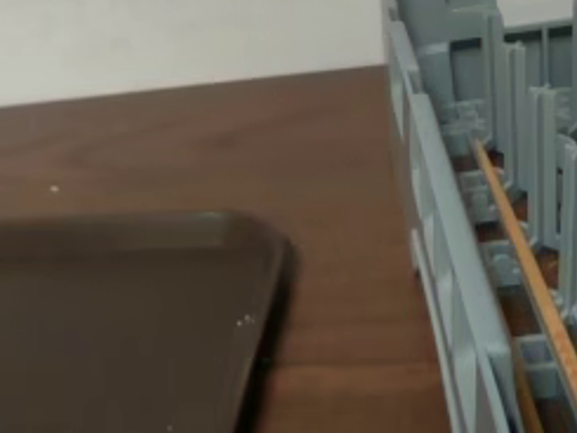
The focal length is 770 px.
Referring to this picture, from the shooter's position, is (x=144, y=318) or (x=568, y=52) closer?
(x=144, y=318)

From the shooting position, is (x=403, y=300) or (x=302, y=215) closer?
(x=403, y=300)

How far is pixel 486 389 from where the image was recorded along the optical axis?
0.188 metres

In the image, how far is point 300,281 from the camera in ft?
1.299

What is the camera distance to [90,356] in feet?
1.226

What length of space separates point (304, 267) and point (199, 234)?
70 mm

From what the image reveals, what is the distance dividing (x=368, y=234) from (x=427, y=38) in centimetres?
13.6

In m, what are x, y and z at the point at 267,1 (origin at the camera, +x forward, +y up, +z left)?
(0.589, 0.167, 0.015)

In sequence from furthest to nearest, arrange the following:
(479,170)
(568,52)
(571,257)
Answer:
(568,52) > (479,170) > (571,257)

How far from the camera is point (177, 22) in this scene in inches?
23.88

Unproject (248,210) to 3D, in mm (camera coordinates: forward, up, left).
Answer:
(463, 4, 23)

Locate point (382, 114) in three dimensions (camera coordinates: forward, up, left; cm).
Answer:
(53.8, 7.3, -6.8)

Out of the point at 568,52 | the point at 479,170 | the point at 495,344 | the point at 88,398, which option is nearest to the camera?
the point at 495,344

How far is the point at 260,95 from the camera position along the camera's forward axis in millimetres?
600

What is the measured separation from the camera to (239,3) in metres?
0.593

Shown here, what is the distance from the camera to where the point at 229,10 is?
596 millimetres

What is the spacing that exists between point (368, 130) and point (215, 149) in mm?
107

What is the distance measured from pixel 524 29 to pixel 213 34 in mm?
254

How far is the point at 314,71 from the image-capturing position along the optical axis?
2.024 ft

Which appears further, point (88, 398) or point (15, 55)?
point (15, 55)

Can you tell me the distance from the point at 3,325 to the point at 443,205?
25.8 cm

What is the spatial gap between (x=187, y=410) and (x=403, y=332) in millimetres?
101

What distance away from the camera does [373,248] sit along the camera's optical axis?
408mm
